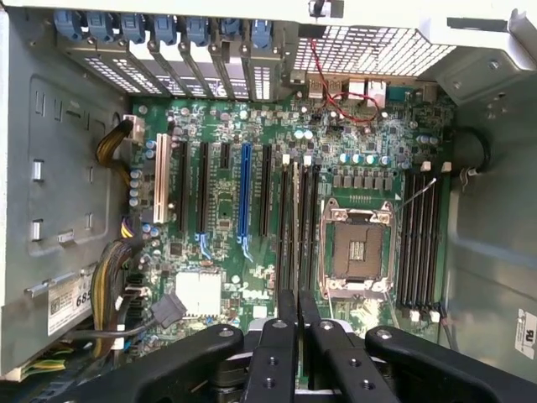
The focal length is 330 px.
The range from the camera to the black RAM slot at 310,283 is 13.0 inches.
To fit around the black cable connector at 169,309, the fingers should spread 0.9 inches.
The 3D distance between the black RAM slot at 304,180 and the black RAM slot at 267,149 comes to 1.9 inches.
